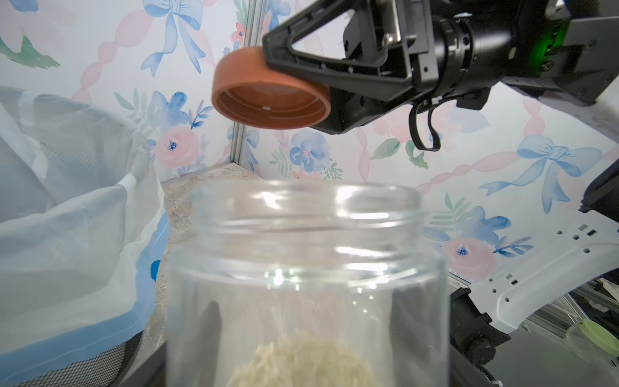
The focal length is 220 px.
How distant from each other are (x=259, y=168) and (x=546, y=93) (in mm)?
765

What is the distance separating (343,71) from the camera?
12.3cm

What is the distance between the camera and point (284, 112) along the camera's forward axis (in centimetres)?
17.9

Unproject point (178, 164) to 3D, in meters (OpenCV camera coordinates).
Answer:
(-0.380, -0.090, 0.647)

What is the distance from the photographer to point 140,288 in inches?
6.35

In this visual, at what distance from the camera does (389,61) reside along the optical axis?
0.404 feet

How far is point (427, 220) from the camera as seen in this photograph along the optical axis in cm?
64.7

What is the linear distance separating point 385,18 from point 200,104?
64.0 centimetres

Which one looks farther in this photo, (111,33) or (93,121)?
(111,33)

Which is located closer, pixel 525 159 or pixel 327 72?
pixel 327 72

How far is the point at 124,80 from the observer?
1.466 feet

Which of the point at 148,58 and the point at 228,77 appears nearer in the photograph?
the point at 228,77

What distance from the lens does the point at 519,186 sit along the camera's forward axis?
530 millimetres

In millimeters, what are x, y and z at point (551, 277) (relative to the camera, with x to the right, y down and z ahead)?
(351, 106, 307)

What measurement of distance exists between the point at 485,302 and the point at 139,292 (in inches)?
18.55

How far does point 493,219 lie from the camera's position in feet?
1.892

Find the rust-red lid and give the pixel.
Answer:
(268, 100)

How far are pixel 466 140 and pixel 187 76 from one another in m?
0.727
